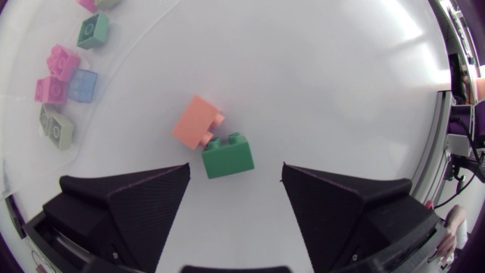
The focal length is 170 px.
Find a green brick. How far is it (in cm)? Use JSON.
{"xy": [226, 156], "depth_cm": 10.9}
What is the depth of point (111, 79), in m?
0.134
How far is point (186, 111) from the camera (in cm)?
10.7
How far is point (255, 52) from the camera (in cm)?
13.5
